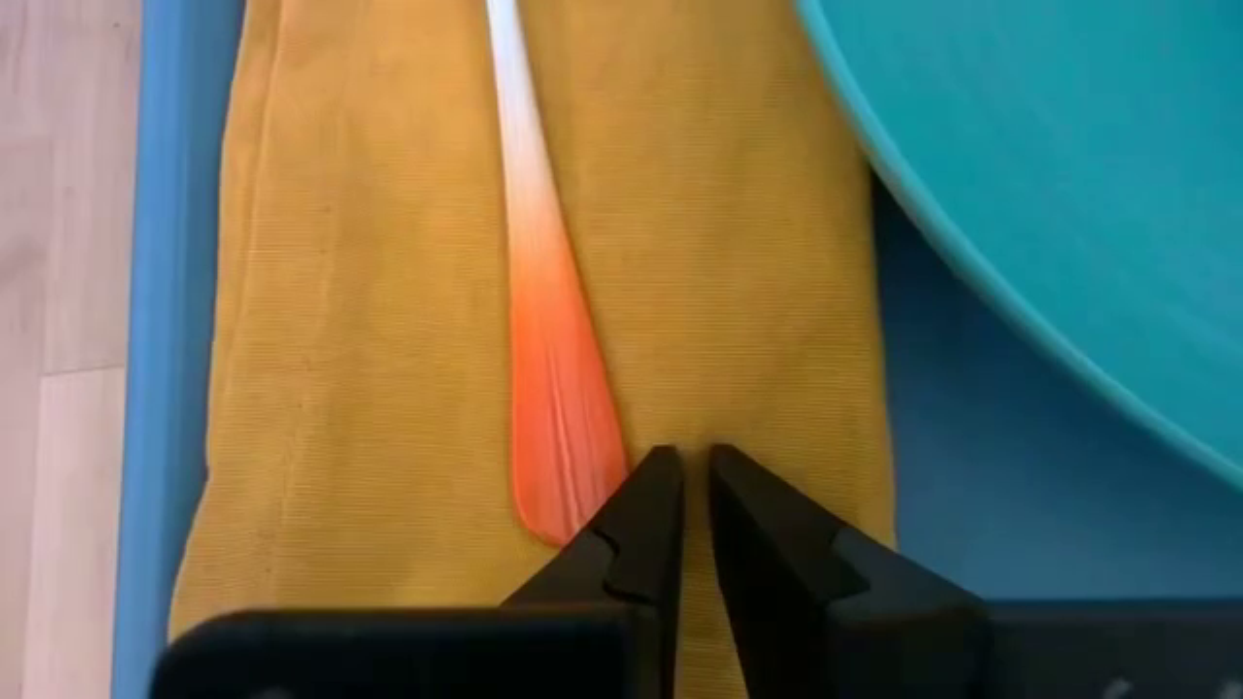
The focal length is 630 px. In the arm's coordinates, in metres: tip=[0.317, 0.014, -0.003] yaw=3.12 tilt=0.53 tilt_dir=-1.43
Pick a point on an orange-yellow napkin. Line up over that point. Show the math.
Orange-yellow napkin: pixel (369, 292)
Spot straight below the gripper: (684, 464)
Gap right in the image ≈ -0.054 m
Gap up in the image ≈ 0.030 m
Image right, in the arm's axes = (cos(yaw), sin(yaw)) = (cos(3.12), sin(3.12)) = (-1.000, 0.022)
Image up, in the arm's axes = (-sin(yaw), cos(yaw)) = (-0.022, -1.000)
Move = gap right × image right + gap up × image up = -0.054 × (-1.000, 0.022) + 0.030 × (-0.022, -1.000) = (0.053, -0.031) m
Goal = tip + move = (0.317, 0.014) + (0.053, -0.031) = (0.370, -0.017) m
Distance to move = √(0.053² + (-0.031)²) = 0.061 m
Lined up already (within 0.02 m)? 0.061 ≥ 0.02, so no
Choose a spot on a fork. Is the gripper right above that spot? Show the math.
Fork: pixel (550, 369)
Spot straight below the gripper: (684, 464)
Gap right in the image ≈ -0.021 m
Gap up in the image ≈ 0.016 m
Image right, in the arm's axes = (cos(yaw), sin(yaw)) = (cos(3.12), sin(3.12)) = (-1.000, 0.022)
Image up, in the arm's axes = (-sin(yaw), cos(yaw)) = (-0.022, -1.000)
Move = gap right × image right + gap up × image up = -0.021 × (-1.000, 0.022) + 0.016 × (-0.022, -1.000) = (0.021, -0.016) m
Goal = tip + move = (0.317, 0.014) + (0.021, -0.016) = (0.338, -0.002) m
Distance to move = √(0.021² + (-0.016)²) = 0.026 m
Lined up (within 0.02 m)? 0.026 ≥ 0.02, so no
